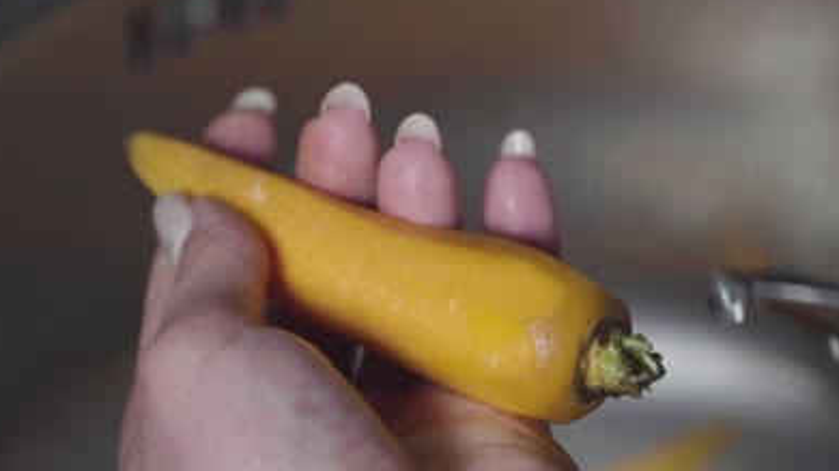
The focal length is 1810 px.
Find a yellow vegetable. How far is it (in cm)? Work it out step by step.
Location: (429, 291)
Endpoints: (128, 145), (648, 386)
Size in pixels = sqrt((648 - 128)**2 + (386 - 145)**2) = 573 px
Real size ~ 14.5 cm
Depth = focal length * real size / size in pixels = 1810 * 14.5 / 573 = 45.8 cm
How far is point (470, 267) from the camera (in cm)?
45.4
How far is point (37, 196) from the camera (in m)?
0.640
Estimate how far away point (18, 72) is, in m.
0.605
